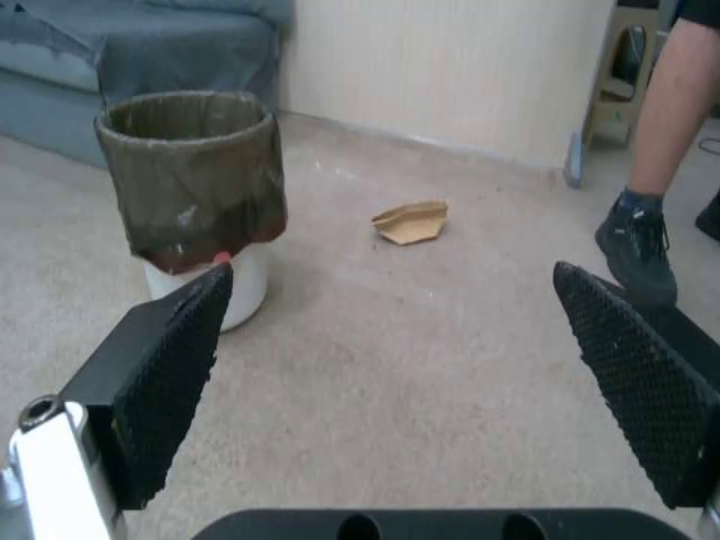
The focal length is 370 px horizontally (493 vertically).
**What's the depth to the spot at pixel (298, 28)? Tell me briefly.**
The depth is 1532 millimetres.

**What's the depth to the spot at pixel (151, 45)? Tell me briefly.**
The depth is 1014 millimetres.

**What's the depth to the spot at pixel (310, 397)? Tell me briefly.**
The depth is 534 millimetres.

**What's the depth to the spot at pixel (342, 334)? Tell me briefly.**
The depth is 639 millimetres.

**What's the depth to the spot at pixel (285, 455)? Tell me briefly.**
The depth is 462 millimetres.

